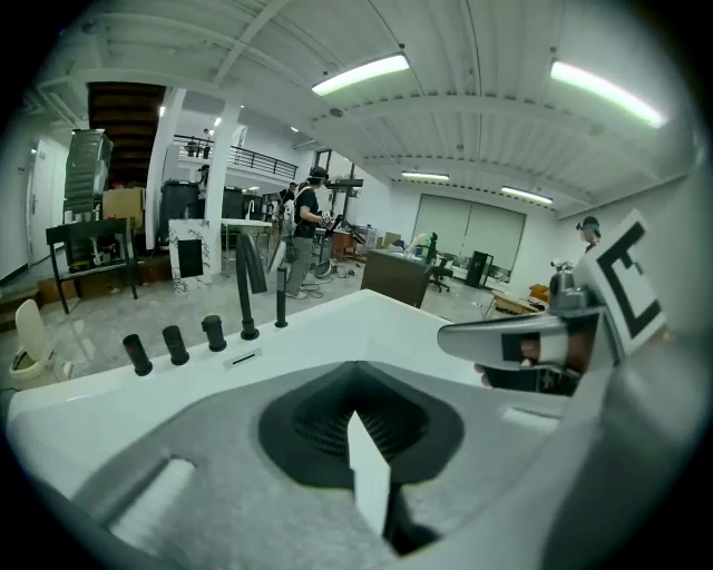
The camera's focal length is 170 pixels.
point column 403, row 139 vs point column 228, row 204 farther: Point column 403, row 139
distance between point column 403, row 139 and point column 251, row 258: 3.86 metres
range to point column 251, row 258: 0.24 metres
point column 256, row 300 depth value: 1.71 metres
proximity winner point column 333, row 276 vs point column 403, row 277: Point column 403, row 277
